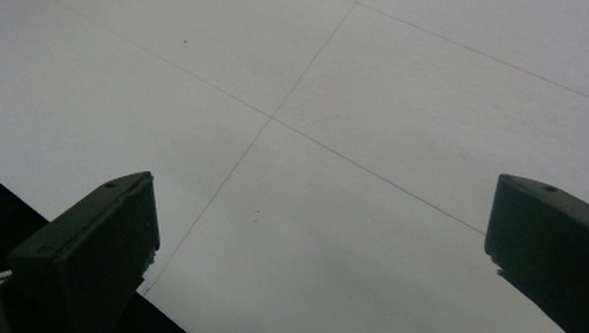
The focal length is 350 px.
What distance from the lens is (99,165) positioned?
0.184 metres

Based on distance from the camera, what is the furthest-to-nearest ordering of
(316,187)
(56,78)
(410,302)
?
(56,78) > (316,187) > (410,302)

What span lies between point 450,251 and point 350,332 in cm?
5.8

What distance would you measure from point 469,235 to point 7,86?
273 millimetres

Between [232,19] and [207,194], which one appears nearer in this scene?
[207,194]

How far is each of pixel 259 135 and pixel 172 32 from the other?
0.093 meters

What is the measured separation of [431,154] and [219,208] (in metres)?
0.109

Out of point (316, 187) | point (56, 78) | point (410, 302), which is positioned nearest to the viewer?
point (410, 302)

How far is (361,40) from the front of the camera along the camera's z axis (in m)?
0.200

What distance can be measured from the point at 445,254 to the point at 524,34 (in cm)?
13.4

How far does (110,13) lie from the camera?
0.222m

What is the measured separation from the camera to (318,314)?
15.1 cm

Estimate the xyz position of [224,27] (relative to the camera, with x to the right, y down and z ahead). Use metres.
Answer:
(-0.043, -0.085, 0.211)

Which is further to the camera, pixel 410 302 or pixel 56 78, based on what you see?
pixel 56 78

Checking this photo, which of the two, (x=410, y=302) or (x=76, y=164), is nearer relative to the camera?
(x=410, y=302)

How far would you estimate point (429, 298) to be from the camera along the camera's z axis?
150 millimetres

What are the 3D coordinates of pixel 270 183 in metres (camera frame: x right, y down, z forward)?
(-0.012, 0.008, 0.174)

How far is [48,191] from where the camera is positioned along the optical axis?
7.10 inches

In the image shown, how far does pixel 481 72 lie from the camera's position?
0.187 m

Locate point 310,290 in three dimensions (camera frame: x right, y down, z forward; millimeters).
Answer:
(7, 56, 154)

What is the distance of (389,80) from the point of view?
0.622 feet

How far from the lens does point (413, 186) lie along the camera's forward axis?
16.8 centimetres

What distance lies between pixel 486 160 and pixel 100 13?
248 mm
